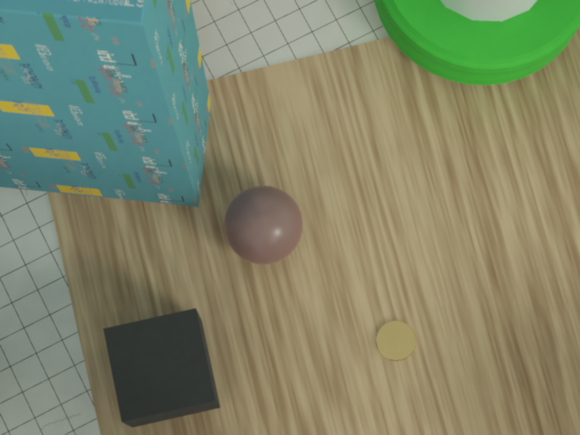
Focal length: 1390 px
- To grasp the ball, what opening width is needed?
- 39 millimeters.
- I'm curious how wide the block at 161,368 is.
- 46 millimeters.
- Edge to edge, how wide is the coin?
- 20 millimeters.
